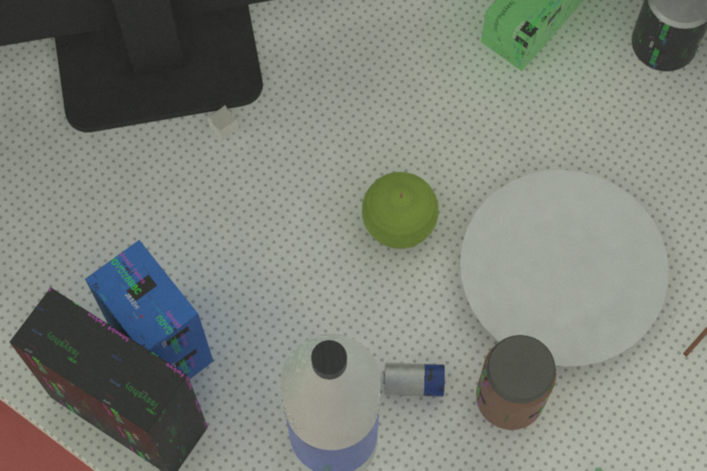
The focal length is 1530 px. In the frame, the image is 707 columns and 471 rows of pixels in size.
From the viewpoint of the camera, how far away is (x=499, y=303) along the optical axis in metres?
1.604

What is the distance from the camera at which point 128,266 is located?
1453 millimetres

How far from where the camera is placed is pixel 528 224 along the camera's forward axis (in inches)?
64.59

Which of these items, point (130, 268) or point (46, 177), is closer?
point (130, 268)

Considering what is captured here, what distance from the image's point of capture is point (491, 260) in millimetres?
1621

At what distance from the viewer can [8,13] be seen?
1.573m

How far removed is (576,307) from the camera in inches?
63.33

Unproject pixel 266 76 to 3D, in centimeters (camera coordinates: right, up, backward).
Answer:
(-9.7, 17.7, -170.7)

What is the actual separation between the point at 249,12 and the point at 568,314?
494mm

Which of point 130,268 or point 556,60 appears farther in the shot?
point 556,60

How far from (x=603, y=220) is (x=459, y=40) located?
0.265 m

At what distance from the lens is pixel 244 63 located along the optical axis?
170.2 cm

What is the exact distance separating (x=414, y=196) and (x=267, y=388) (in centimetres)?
24.9

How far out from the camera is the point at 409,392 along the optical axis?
155.8cm

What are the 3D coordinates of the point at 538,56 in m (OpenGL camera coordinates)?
(0.207, 0.201, -1.716)

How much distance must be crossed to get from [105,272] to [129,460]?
0.220 meters

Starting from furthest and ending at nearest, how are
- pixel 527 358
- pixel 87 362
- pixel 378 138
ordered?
1. pixel 378 138
2. pixel 527 358
3. pixel 87 362
